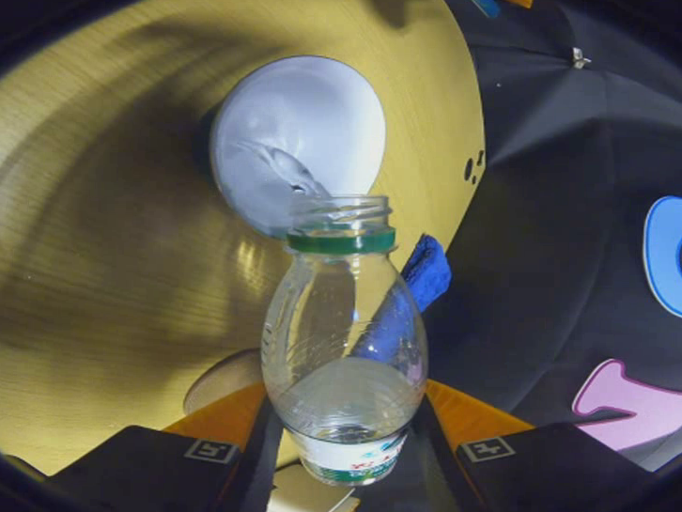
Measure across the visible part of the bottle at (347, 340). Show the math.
Real size ≈ 6.1 cm
Edge pixels: (261, 342), (424, 339)
Apparent size = sqrt((424 - 261)^2 + (342 - 339)^2) = 163 px
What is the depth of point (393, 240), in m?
0.092
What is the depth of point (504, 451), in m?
0.063
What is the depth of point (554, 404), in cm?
30.1
